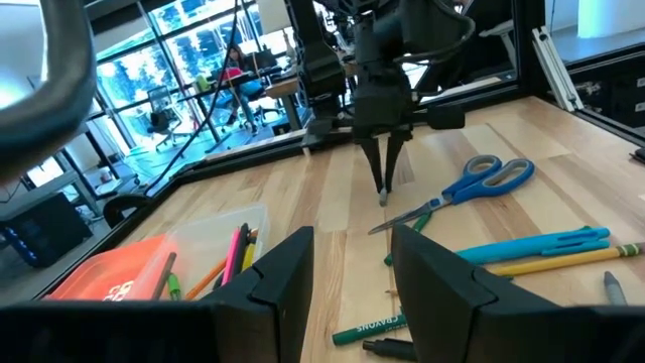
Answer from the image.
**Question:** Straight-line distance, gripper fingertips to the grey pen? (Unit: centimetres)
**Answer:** 21.0

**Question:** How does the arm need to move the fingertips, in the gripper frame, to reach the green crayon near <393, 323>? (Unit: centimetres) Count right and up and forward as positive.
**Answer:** (4.0, -12.2, 9.5)

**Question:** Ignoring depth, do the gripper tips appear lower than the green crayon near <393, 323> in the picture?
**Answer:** no

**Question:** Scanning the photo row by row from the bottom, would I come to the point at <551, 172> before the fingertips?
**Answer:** no

